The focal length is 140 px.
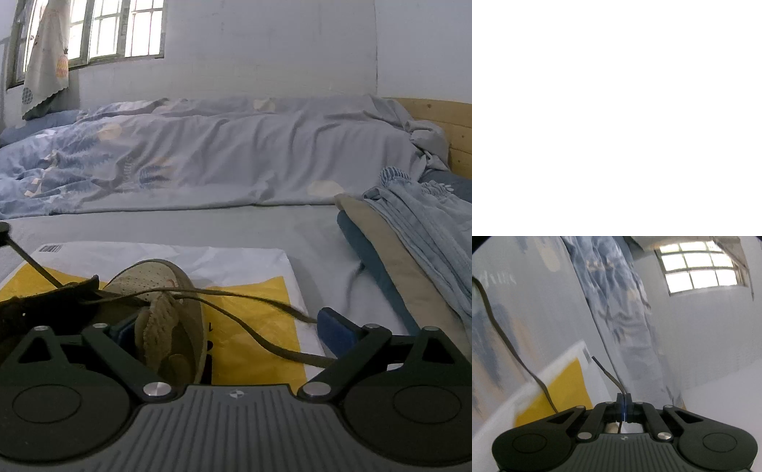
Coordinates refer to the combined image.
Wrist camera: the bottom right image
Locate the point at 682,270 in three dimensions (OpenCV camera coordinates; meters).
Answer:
(0.608, -0.966, 1.070)

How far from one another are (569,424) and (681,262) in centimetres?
159.7

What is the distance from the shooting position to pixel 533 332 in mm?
163

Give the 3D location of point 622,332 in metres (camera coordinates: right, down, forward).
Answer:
(-0.009, -0.161, 0.697)

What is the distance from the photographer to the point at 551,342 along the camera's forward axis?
20.5 centimetres

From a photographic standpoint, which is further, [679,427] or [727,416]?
[727,416]

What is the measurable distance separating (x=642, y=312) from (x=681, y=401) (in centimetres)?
98.8

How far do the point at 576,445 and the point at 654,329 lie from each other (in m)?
1.10

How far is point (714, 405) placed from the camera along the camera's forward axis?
1.22m

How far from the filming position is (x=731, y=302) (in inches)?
42.05

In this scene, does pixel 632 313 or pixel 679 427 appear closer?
pixel 679 427

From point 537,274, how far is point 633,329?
0.62 meters

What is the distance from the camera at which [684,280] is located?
114.8cm

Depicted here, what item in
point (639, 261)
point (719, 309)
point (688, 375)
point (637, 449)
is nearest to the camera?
point (637, 449)

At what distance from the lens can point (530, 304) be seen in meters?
0.16

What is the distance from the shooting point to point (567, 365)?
7.63 inches

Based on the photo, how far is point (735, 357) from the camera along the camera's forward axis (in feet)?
4.45
